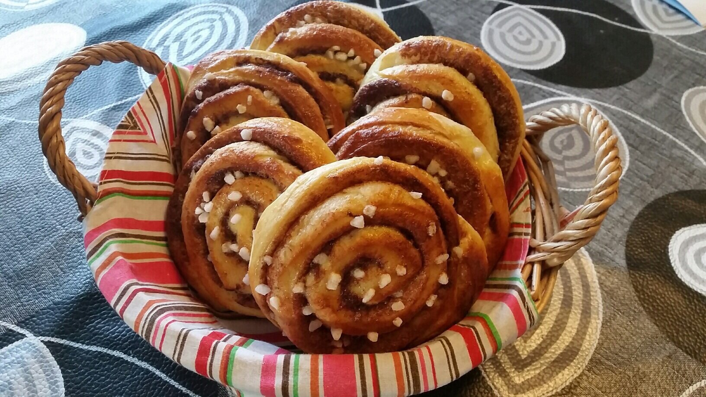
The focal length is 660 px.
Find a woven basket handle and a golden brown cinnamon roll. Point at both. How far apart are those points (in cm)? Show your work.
Woven basket handle: pixel (57, 103), depth ≈ 33.9 cm
Golden brown cinnamon roll: pixel (366, 258), depth ≈ 32.2 cm
Difference across the image ≈ 17.5 cm
Depth difference = 33.9 - 32.2 = 1.7 cm
Straight-line distance = √(difference across the image² + depth difference²) = √(17.5² + 1.7²) = 17.6 cm
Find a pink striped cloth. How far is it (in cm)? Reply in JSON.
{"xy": [256, 340], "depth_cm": 34.5}
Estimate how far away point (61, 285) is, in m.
0.418
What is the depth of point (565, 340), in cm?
39.5
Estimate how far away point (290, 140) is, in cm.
34.6
